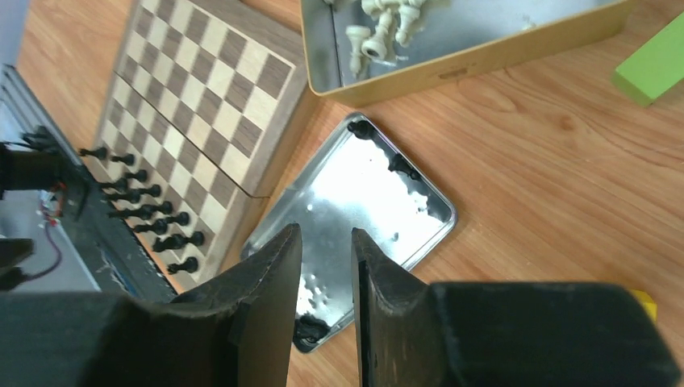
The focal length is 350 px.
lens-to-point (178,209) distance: 373 mm
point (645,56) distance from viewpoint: 174 mm
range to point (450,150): 250 mm
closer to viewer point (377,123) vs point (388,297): point (388,297)
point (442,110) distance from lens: 252 mm
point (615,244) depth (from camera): 202 mm
